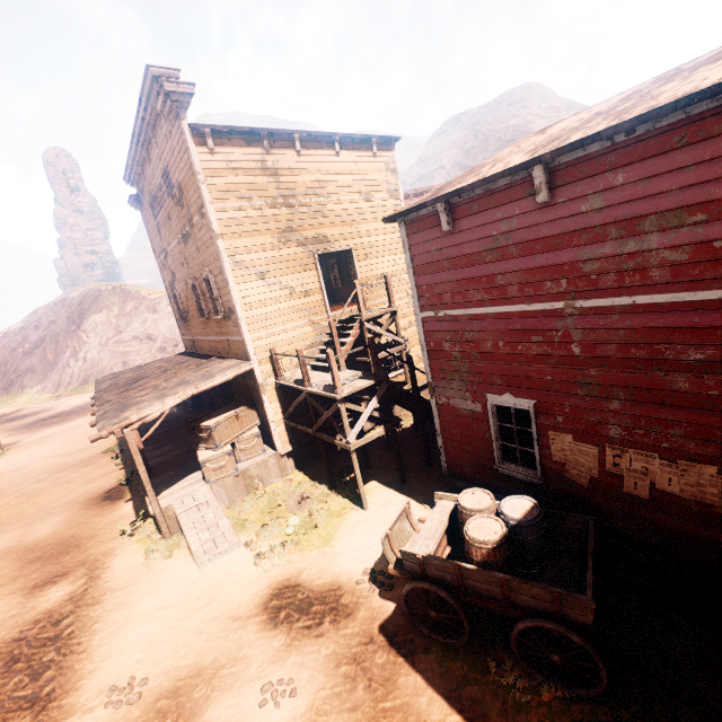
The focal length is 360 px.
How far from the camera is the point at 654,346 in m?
4.80

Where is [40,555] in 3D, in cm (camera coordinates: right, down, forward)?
(-986, 598, 1109)

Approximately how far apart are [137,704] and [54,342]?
6797cm

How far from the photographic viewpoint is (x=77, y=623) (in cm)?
815

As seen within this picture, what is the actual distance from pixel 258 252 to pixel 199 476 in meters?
7.56

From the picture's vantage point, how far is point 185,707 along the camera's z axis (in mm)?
5891

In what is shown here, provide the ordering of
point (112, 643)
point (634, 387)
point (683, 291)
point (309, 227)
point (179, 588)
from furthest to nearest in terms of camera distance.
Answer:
point (309, 227) > point (179, 588) > point (112, 643) > point (634, 387) > point (683, 291)

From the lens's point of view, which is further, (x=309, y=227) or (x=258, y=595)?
(x=309, y=227)

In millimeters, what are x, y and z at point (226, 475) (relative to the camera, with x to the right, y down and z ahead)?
(-4236, 3598, 11344)

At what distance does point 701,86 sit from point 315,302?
10557mm

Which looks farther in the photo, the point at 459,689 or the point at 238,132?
the point at 238,132

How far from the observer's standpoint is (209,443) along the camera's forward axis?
11.5 m

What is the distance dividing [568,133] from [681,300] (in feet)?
9.20

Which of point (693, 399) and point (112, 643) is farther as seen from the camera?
point (112, 643)

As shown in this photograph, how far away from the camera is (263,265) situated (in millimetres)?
11719

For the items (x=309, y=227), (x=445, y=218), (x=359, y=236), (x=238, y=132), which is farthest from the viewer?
(x=359, y=236)

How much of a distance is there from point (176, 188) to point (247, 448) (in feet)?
30.1

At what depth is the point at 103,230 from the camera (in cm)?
7681

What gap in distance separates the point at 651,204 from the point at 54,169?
99.3 metres

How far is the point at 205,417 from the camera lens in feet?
38.8

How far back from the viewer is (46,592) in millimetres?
9359

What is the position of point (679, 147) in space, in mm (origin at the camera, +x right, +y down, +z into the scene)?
(3573, -2397, 4047)

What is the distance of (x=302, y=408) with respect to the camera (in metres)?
12.8
